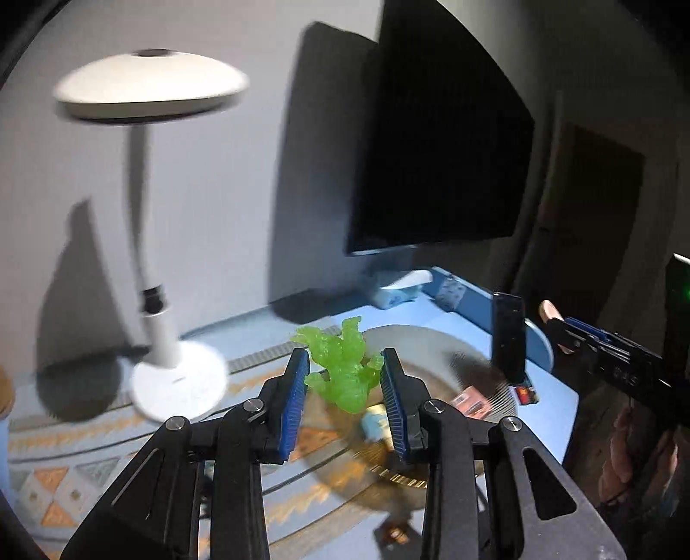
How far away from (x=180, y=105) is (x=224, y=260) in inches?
12.61

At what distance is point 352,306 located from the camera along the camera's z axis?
23.30 inches

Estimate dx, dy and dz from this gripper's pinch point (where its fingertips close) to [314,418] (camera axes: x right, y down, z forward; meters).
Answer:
(-0.038, 0.143, 0.198)

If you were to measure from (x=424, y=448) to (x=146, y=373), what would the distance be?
1.328 ft

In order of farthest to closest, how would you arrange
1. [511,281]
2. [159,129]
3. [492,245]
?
[511,281]
[492,245]
[159,129]

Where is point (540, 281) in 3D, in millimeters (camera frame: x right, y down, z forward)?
(1507, -46, 1606)

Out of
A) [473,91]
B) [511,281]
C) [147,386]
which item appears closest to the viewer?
[147,386]

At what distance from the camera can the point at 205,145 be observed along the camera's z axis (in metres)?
0.295

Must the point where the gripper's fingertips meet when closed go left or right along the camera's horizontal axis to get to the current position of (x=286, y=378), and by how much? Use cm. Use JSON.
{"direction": "left", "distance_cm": 2.1}

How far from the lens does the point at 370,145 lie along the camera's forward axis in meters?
0.347

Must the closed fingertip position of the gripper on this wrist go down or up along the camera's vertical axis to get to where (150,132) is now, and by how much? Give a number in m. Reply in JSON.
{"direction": "up", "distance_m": 0.203}

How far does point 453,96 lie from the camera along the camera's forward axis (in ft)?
1.290

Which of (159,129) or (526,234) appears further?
(526,234)

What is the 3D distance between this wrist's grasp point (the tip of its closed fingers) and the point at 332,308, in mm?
436

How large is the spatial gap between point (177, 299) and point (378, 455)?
0.377 meters

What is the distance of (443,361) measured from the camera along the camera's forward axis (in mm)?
420

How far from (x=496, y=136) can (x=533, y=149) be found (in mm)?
970

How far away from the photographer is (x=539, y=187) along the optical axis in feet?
4.216

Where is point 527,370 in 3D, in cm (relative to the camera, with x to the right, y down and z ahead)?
(40.5, 18.1, 45.6)

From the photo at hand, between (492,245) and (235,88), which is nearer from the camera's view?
(235,88)

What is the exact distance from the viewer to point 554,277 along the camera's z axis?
59.38 inches

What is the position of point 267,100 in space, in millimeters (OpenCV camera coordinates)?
(-112, -280, 312)

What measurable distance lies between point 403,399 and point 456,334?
530mm

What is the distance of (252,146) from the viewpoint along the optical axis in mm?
339

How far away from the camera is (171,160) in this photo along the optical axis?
0.899 ft

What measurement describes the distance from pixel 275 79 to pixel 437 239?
46.9 centimetres

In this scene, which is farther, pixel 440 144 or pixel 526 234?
pixel 526 234
